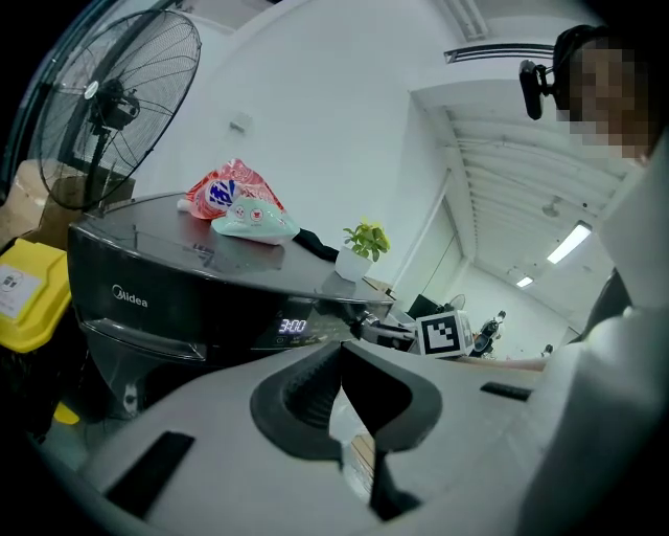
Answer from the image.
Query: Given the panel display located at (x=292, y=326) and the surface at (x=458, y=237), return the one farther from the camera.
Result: The surface at (x=458, y=237).
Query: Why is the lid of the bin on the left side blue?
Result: The lid of the bin on the left is actually yellow, not blue.
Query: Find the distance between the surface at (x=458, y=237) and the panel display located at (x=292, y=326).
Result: 171.6 inches.
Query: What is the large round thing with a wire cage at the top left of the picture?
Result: A fan.
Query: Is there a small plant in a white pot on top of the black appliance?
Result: Yes, a small leafy plant in a white pot is sitting on it.
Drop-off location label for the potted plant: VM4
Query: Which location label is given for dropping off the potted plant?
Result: The drop-off location label for the potted plant is VM4.
